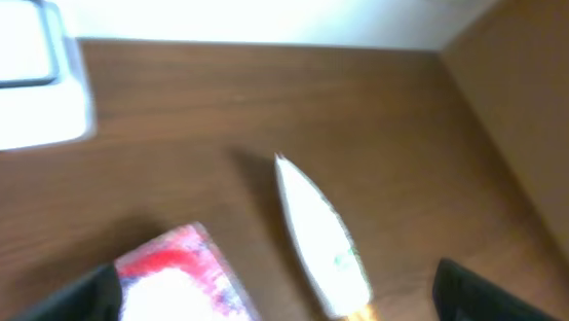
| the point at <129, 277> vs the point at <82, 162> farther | The point at <82, 162>. |
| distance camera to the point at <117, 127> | 36.8 cm. |
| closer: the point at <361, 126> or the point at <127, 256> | The point at <127, 256>. |
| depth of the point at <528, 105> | 70.2 cm. |
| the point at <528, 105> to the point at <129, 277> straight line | 80.0 cm. |
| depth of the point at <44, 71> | 28.9 cm. |
